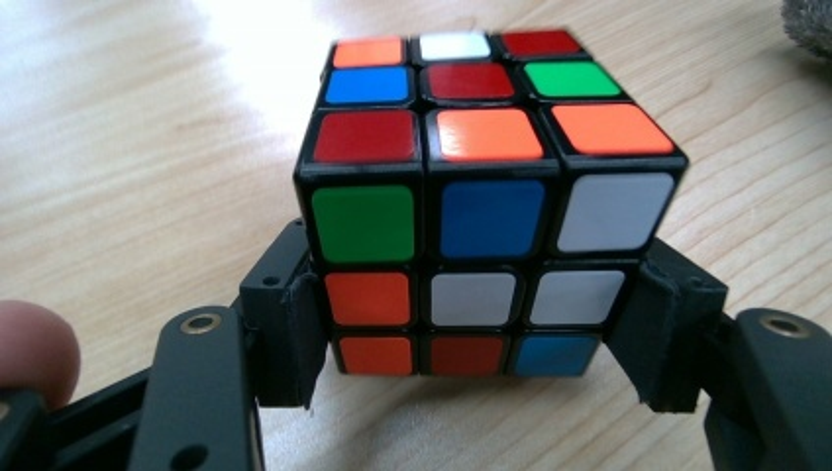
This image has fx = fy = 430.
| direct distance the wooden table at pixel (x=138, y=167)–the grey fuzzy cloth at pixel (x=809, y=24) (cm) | 26 |
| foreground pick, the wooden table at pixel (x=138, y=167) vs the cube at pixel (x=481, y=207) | cube |
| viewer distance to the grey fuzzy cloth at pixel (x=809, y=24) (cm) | 16 |
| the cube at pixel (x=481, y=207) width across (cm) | 5 |
